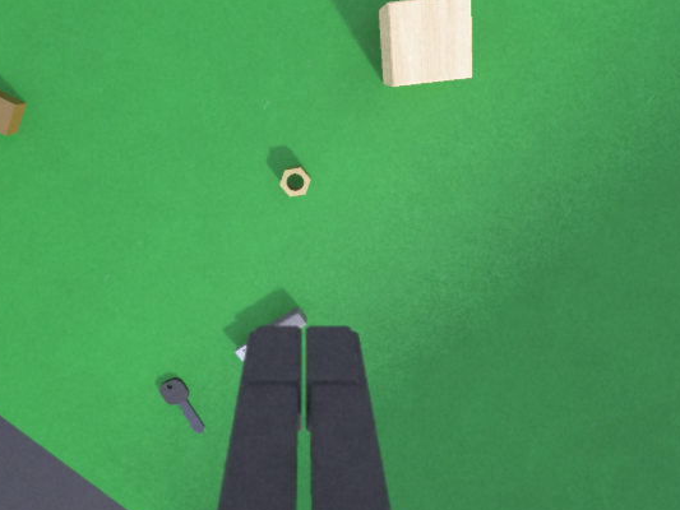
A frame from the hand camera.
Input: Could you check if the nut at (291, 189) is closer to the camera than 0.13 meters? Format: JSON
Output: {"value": false}
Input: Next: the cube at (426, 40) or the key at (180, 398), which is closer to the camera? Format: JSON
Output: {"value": "cube"}
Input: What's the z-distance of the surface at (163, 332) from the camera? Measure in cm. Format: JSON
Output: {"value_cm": 33.6}
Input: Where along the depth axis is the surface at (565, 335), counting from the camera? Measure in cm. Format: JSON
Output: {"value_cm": 34.8}
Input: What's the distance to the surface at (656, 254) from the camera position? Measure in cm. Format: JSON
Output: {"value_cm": 33.0}
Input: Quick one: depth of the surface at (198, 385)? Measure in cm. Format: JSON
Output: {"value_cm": 35.2}
